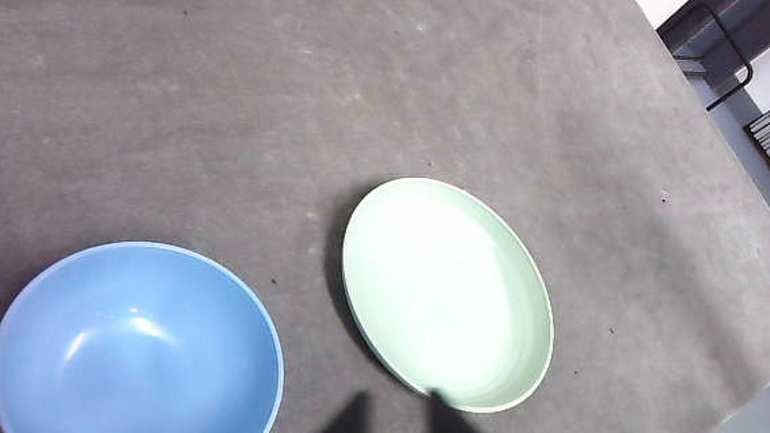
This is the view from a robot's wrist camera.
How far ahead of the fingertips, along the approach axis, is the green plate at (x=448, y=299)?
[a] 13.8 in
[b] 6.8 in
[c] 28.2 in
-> [a]
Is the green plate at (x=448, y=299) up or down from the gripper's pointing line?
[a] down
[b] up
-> [a]
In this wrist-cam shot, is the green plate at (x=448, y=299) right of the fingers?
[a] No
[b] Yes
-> [b]
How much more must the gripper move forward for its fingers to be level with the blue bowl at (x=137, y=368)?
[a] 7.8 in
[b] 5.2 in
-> [a]
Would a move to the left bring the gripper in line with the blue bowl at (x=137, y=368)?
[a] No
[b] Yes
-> [b]
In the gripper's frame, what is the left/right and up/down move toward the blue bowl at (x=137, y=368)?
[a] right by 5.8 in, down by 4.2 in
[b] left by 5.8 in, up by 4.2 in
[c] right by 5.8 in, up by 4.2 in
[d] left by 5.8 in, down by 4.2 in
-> [d]
